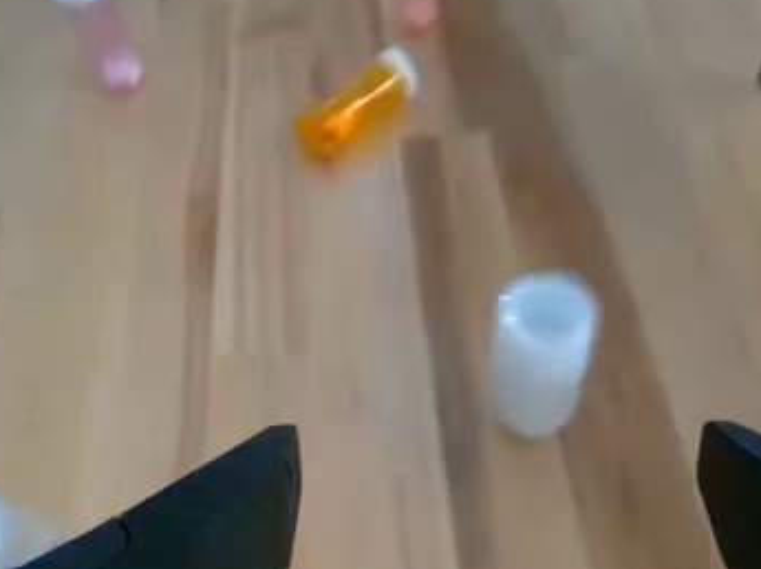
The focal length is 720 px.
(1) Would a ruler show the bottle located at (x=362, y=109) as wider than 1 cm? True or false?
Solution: true
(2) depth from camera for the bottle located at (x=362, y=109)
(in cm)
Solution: 34.5 cm or so.
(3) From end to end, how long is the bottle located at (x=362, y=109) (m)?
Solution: Probably 0.067 m.
